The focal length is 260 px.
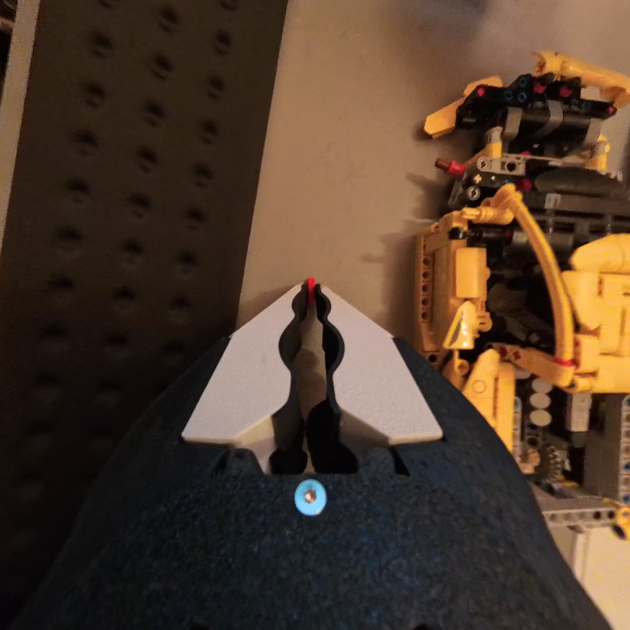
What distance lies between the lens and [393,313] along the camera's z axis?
16.2 centimetres

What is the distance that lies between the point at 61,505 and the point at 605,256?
9.84 inches

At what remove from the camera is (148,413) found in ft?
0.227

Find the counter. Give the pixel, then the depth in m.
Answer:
(341, 136), 0.156 m

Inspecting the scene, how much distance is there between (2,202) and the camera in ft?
0.439

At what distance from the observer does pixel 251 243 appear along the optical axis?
0.151 metres

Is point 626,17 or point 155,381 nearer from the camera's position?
point 155,381

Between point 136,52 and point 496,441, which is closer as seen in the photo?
point 496,441

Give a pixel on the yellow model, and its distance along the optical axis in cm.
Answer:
(532,272), 12.8 cm

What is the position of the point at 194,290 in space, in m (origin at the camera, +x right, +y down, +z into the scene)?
(-0.059, -0.012, 0.129)

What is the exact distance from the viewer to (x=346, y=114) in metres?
0.156

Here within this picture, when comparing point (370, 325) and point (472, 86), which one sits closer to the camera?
point (370, 325)

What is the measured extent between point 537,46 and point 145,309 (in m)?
0.282

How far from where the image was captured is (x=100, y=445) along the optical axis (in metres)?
0.122

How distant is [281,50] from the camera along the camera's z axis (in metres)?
0.150

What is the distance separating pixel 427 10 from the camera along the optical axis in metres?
0.160

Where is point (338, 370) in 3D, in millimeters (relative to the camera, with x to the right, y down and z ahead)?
(7, 17, 82)

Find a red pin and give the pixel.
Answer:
[310,284]

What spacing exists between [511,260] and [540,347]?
45mm

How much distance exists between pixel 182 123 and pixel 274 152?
0.048 m
